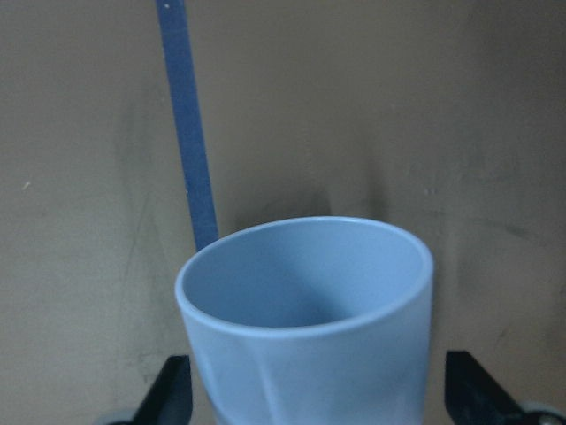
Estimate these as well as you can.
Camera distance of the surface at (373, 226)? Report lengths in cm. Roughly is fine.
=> 16 cm
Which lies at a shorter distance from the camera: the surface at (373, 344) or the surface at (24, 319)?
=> the surface at (373, 344)
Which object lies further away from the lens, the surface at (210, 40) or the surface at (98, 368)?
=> the surface at (98, 368)
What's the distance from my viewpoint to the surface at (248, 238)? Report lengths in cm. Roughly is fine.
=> 16 cm
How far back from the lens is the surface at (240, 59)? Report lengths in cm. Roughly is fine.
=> 15 cm
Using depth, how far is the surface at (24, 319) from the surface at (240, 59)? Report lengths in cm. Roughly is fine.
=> 14 cm
